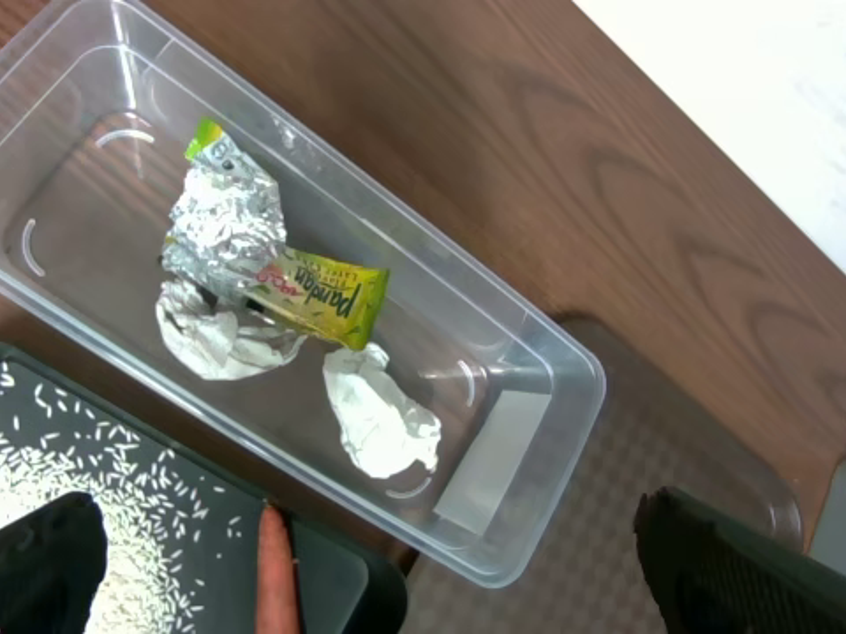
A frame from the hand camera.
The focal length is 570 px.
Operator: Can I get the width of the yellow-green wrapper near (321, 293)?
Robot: 68mm
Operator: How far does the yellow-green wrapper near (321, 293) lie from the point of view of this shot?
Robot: 321mm
